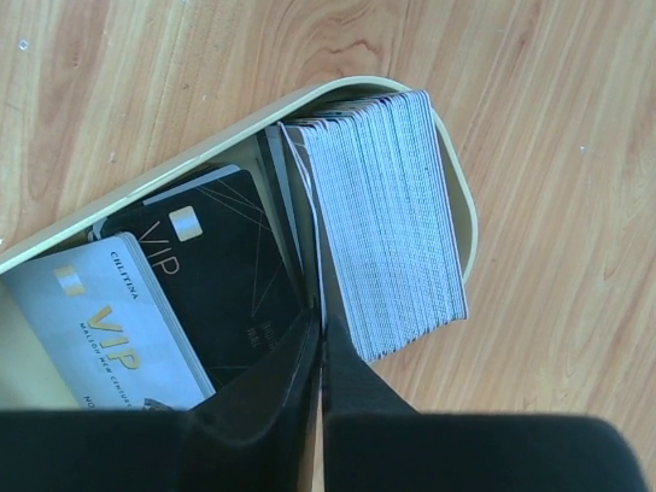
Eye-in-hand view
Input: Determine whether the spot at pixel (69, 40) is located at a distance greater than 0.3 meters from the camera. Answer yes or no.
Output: no
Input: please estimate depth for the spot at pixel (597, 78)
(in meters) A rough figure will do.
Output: 0.26 meters
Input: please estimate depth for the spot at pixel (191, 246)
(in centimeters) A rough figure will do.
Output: 19 centimeters
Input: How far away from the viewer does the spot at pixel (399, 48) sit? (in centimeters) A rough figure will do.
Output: 22 centimeters
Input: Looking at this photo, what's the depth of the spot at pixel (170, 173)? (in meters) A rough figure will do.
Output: 0.16 meters
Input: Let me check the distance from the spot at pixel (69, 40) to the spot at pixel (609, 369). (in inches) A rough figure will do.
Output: 13 inches
